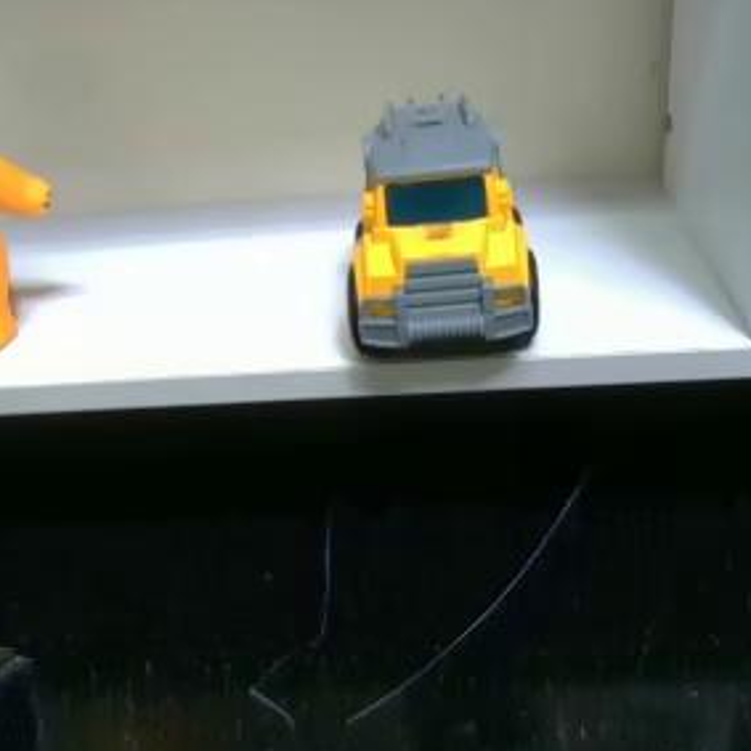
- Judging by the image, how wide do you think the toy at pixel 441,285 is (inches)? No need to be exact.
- 2 inches
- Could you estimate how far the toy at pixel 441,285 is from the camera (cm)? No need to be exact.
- 27 centimeters
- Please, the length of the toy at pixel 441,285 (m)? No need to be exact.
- 0.08 meters
